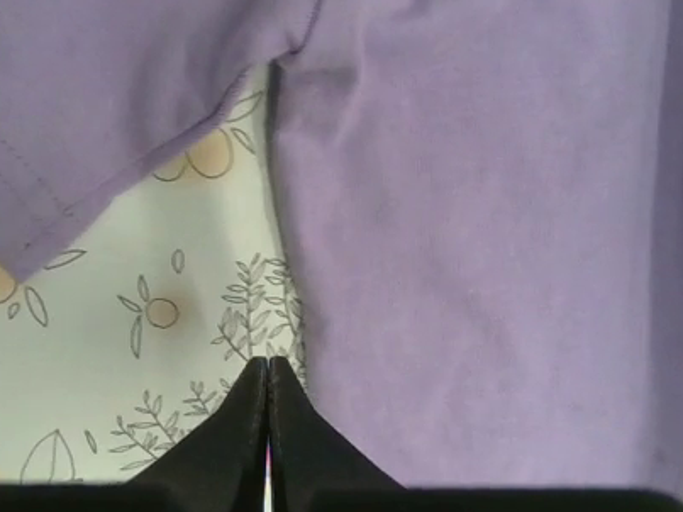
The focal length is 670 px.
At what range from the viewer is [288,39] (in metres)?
0.152

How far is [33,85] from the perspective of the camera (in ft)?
0.459

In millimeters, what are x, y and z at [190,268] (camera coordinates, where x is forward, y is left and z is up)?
(164, 38, -3)

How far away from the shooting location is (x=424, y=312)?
18.8cm

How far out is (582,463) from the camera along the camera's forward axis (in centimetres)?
22.5

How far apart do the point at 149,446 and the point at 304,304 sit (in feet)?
0.193

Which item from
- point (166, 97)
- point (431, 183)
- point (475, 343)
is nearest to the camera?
point (166, 97)

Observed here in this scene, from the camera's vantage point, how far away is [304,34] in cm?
15.3

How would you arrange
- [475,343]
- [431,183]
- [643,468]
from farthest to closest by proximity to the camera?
[643,468] > [475,343] > [431,183]

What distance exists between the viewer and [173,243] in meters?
0.161

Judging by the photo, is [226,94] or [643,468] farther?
[643,468]

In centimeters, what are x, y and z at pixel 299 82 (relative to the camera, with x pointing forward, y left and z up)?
(15.7, 1.0, 4.0)

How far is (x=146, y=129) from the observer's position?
150 mm

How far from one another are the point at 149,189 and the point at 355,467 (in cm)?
9.4

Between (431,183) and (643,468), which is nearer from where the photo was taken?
(431,183)

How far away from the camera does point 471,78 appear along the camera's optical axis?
0.168 m

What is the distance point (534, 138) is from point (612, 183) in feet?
0.095

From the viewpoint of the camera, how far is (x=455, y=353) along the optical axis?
19.5 cm

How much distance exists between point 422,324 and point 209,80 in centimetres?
8.8

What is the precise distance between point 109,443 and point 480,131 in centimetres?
12.8

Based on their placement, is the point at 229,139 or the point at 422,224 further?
the point at 422,224

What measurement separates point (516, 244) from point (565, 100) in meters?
0.039

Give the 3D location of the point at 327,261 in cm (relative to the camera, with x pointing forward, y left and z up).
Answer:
(17.4, 0.4, -0.2)
